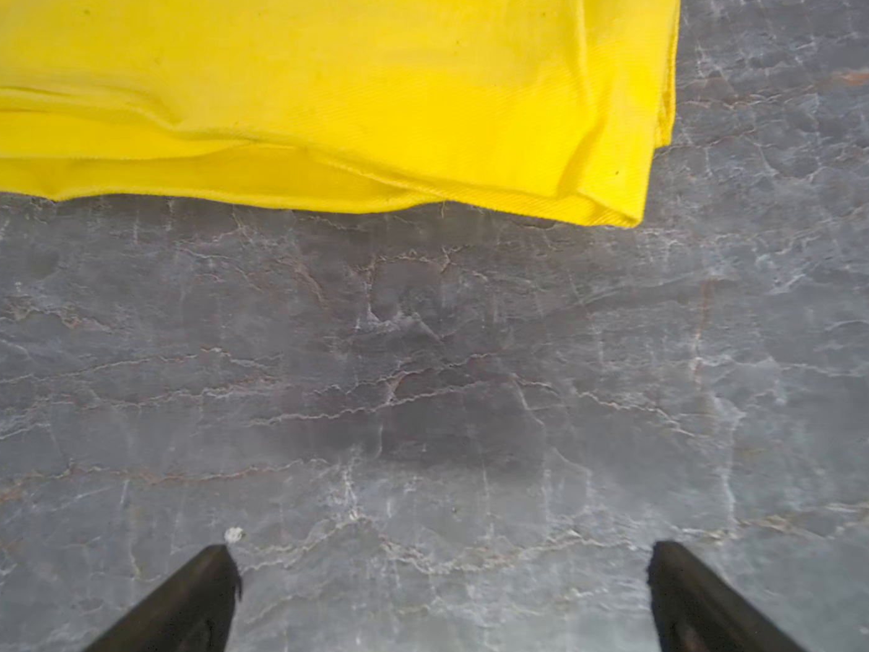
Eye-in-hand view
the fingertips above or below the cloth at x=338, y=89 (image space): below
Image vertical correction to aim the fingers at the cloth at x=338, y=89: up
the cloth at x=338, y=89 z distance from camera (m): 0.152
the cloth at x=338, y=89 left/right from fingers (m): 0.034 to the left
